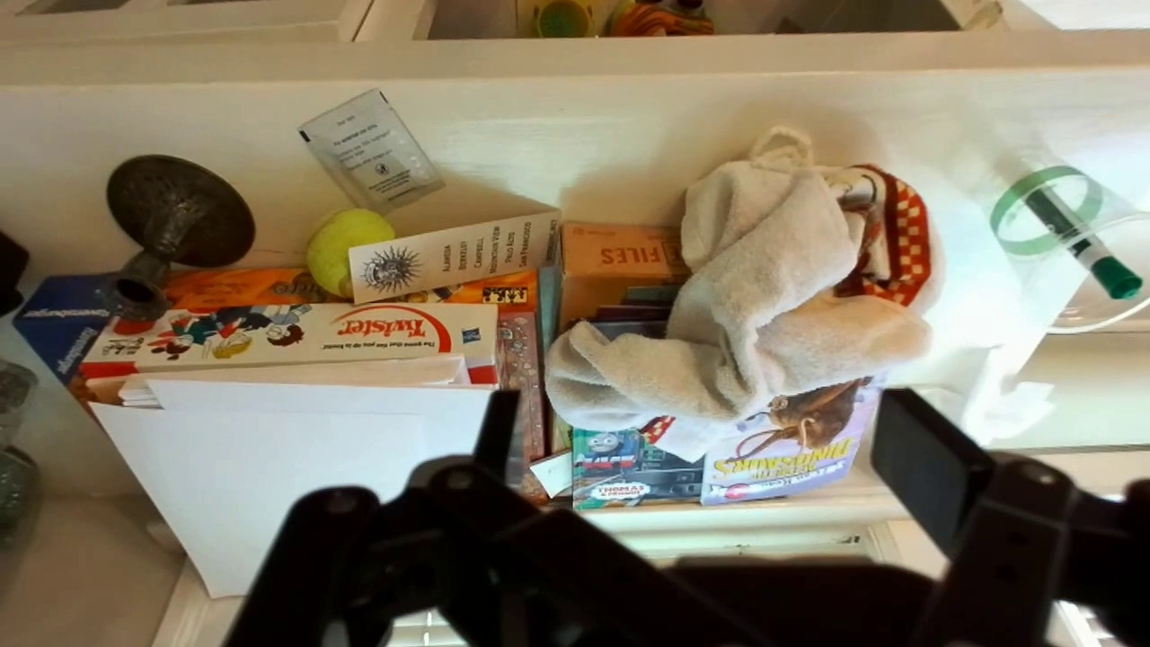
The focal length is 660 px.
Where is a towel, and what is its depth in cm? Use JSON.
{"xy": [776, 335], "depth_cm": 42.4}
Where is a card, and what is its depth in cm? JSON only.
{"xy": [485, 250], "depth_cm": 46.4}
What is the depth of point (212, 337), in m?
0.430
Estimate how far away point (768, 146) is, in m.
0.436
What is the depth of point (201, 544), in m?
0.539
